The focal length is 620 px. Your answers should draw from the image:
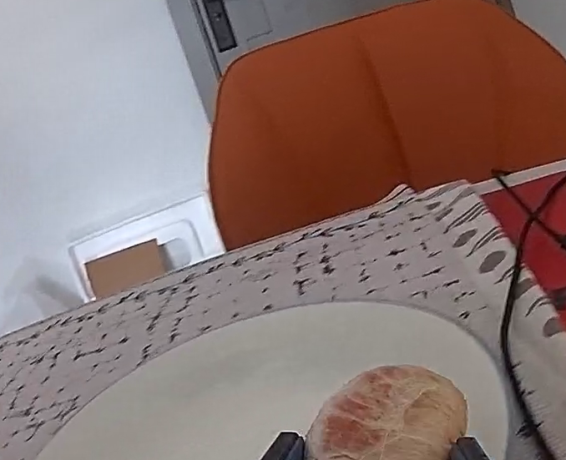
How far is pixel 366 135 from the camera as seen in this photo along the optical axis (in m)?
0.758

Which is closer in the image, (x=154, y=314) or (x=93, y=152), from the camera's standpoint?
(x=154, y=314)

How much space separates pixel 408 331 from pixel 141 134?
156.8 centimetres

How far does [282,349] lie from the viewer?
28.5 centimetres

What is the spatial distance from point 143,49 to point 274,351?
4.974 feet

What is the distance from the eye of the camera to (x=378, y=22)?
78.6 centimetres

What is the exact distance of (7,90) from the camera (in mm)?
1677

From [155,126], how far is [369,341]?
153.9 cm

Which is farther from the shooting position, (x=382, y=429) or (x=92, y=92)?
(x=92, y=92)

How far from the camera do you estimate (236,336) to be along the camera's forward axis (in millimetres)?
298

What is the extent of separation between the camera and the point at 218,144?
0.709 meters

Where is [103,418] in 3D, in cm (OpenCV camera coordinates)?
(-8.7, 8.6, 27.7)

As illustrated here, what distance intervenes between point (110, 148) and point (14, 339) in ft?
4.122

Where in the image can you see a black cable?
(514, 281)

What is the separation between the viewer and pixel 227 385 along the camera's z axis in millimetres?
286

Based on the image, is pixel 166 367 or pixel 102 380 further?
pixel 102 380

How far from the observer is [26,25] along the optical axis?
1620mm

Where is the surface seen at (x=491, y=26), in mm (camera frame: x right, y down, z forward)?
(254, -264, 730)
